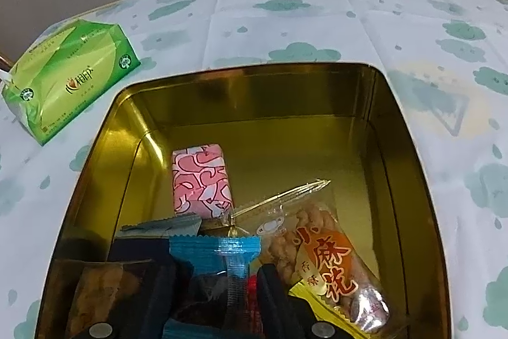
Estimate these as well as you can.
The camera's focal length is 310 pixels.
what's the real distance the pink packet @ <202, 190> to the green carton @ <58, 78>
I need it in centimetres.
19.6 centimeters
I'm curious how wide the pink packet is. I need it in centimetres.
3.1 centimeters
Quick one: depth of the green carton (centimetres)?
25.3 centimeters
